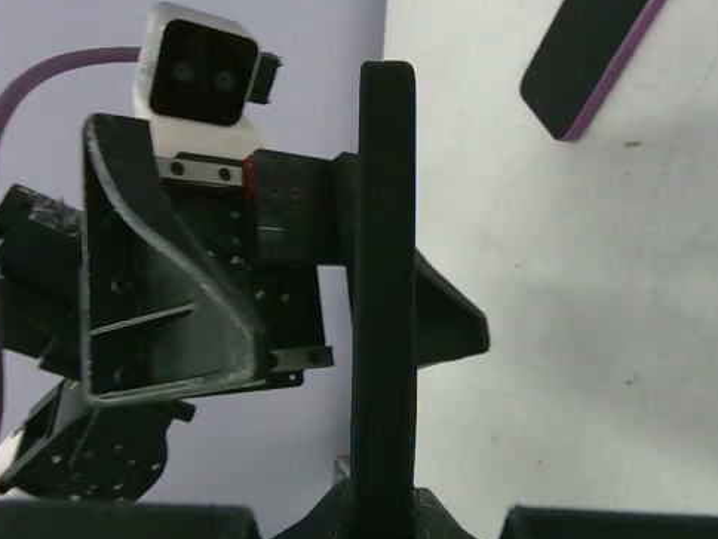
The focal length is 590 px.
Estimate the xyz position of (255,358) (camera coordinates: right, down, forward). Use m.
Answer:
(-0.025, 0.022, 0.143)

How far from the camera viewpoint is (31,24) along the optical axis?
0.56 metres

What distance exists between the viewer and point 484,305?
42.4cm

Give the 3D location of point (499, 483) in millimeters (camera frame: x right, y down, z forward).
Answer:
(101, 153, 415)

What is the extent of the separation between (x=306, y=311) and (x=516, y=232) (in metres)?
0.20

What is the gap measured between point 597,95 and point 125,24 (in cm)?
48.0

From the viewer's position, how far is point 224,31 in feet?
0.75

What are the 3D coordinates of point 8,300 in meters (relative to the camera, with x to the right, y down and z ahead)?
(-0.166, 0.015, 0.280)

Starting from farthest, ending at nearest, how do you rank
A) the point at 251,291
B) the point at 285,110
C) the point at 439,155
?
the point at 285,110, the point at 439,155, the point at 251,291

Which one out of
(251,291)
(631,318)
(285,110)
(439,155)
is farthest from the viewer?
(285,110)

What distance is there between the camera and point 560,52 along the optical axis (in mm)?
334

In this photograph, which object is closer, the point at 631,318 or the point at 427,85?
the point at 631,318

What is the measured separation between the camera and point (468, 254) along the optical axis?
0.44 m

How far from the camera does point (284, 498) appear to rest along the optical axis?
2.816ft

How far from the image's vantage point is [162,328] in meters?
0.18

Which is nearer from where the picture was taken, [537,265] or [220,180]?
[220,180]

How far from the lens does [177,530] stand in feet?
0.14

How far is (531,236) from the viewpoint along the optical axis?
0.37m

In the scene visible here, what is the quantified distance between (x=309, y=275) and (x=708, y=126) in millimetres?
190

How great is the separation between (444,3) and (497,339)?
26.6 centimetres

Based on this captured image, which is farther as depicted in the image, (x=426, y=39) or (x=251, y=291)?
(x=426, y=39)

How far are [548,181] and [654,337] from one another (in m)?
0.12

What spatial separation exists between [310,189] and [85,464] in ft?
0.66
